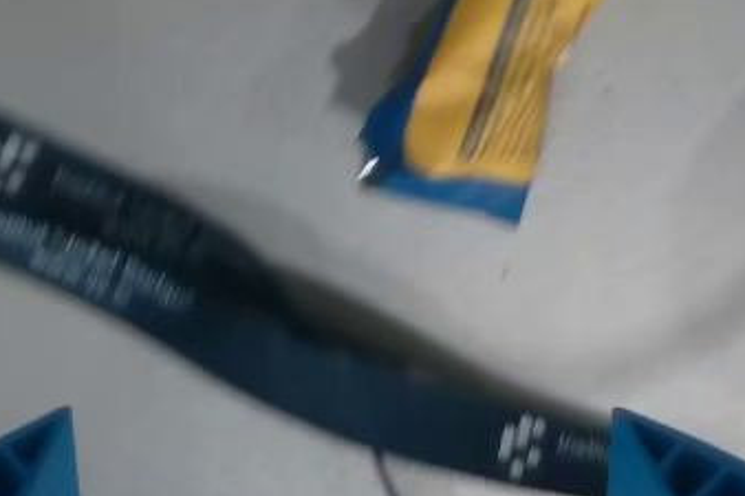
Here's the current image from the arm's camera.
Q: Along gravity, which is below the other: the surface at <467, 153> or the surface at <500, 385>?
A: The surface at <500, 385>
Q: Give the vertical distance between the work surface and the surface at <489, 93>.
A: 3.2 cm
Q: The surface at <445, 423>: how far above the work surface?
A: 1.6 cm
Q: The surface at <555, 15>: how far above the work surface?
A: 3.3 cm
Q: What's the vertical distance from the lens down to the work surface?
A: 30.5 cm
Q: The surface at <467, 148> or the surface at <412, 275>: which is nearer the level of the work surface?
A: The surface at <412, 275>
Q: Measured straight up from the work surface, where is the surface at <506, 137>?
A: 3.0 cm
